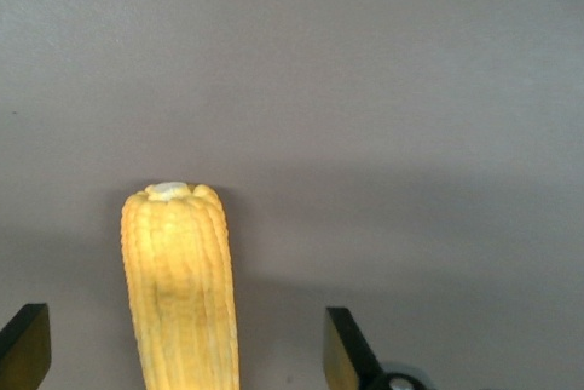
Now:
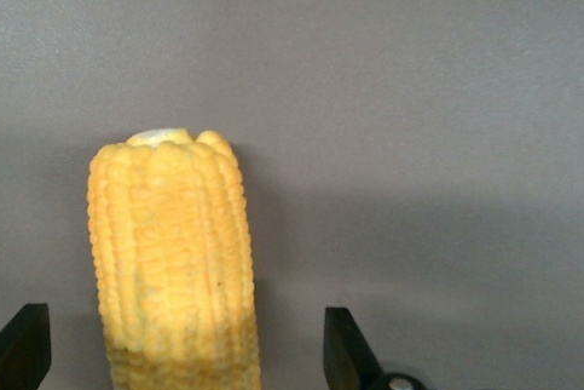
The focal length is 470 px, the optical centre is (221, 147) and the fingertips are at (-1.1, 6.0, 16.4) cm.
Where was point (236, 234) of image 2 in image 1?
[221, 257]
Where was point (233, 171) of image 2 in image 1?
[219, 214]
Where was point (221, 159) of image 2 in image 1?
[210, 207]
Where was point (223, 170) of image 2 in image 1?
[211, 215]
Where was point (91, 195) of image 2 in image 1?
[123, 231]
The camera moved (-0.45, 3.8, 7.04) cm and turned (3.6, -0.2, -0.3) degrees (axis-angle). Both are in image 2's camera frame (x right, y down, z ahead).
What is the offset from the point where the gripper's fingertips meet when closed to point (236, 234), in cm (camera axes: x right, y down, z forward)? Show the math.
Same point in image 1: (221, 257)
Lens distortion: small
With the camera's turn undone = (221, 257) rotated by (-3.6, 0.2, 0.3) degrees = (222, 289)
Parallax in y = 289 - 234 = 55 px
Pixels from centre = 289 - 147 = 142 px
Depth = (focal length · move down - pixels from centre · move ahead) / parallax = (470 · 3.8 - 142 · 7.04) / 55 = (1786 - 999.68) / 55 = 786.32 / 55 = 14.3 cm
Right of the camera = (x - centre x) · depth / focal length = (236 - 221) · 14.3 / 470 = 0.5 cm
Down from the camera = (y - centre y) · depth / focal length = (234 - 147) · 14.3 / 470 = 2.6 cm
From the fingertips = (right, down, depth) - fingertips = (0.5, 2.6, 14.3) - (-1.1, 6.0, 16.4) = (1.6, -3.4, -2.1) cm
If I closed now, would that point be between the fingertips? no
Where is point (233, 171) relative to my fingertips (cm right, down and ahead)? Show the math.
Same point in image 1: (219, 214)
Lens distortion: small
With the camera's turn undone = (219, 214) rotated by (-3.6, 0.2, 0.3) degrees = (220, 244)
Parallax in y = 244 - 171 = 73 px
Pixels from centre = 244 - 147 = 97 px
Depth = (focal length · move down - pixels from centre · move ahead) / parallax = (470 · 3.8 - 97 · 7.04) / 73 = (1786 - 682.88) / 73 = 1103.12 / 73 = 15.1 cm
Right of the camera = (x - centre x) · depth / focal length = (233 - 221) · 15.1 / 470 = 0.4 cm
Down from the camera = (y - centre y) · depth / focal length = (171 - 147) · 15.1 / 470 = 0.8 cm
From the fingertips = (right, down, depth) - fingertips = (0.4, 0.8, 15.1) - (-1.1, 6.0, 16.4) = (1.5, -5.2, -1.3) cm
If I closed now, would that point be between the fingertips? no
